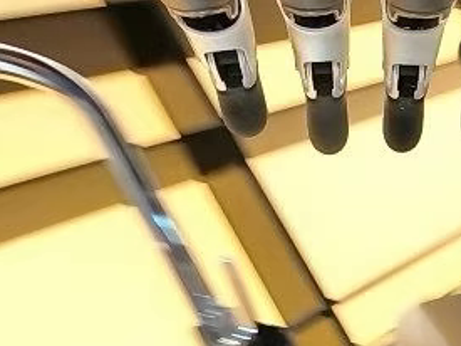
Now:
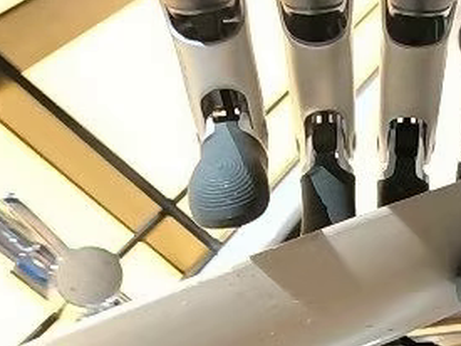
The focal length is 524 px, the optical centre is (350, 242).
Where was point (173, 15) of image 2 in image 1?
on the gripper
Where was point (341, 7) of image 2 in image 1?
on the gripper
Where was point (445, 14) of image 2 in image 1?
on the gripper
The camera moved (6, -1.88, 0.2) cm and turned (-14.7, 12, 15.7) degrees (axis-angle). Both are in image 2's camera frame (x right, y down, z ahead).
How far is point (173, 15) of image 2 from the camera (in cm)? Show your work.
In image 1: it moves with the camera, so can't triangulate
Depth by eye ≈ 11.5 cm
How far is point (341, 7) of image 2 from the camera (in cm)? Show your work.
In image 1: it moves with the camera, so can't triangulate
Depth by eye ≈ 14.0 cm
